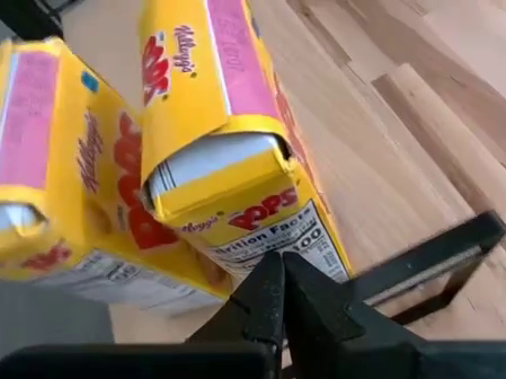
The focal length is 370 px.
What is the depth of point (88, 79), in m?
0.14
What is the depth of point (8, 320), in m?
1.55
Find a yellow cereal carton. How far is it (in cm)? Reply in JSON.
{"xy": [46, 225], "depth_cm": 9.7}
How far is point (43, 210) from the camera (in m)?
0.10
